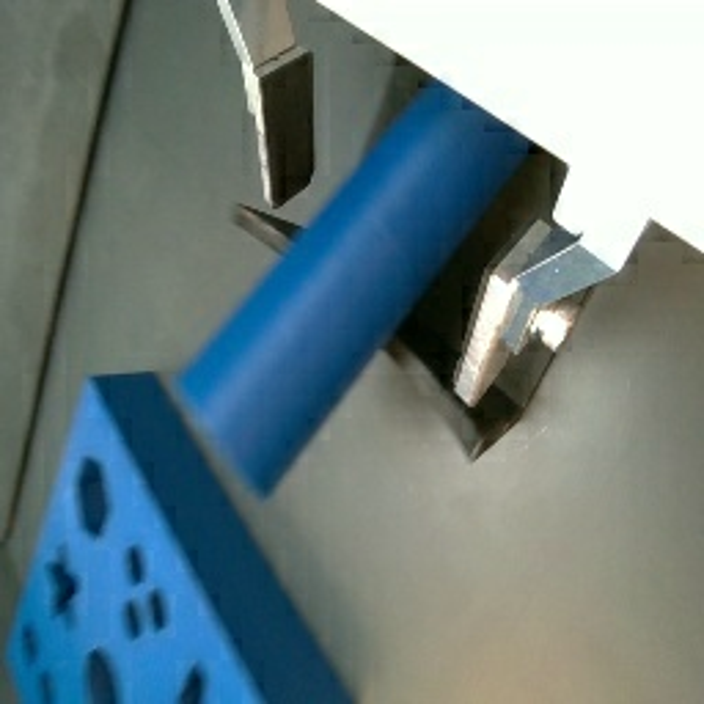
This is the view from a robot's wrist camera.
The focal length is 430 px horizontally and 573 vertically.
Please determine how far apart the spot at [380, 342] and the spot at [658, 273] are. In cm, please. approximately 11.5cm
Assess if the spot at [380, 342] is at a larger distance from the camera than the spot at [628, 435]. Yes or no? no
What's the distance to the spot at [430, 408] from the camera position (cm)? approximately 21.5cm
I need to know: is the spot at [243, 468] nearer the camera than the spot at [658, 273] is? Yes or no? yes
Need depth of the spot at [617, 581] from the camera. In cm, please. approximately 17.3cm
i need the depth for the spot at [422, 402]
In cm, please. approximately 21.7cm
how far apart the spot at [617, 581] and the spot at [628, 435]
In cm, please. approximately 4.5cm
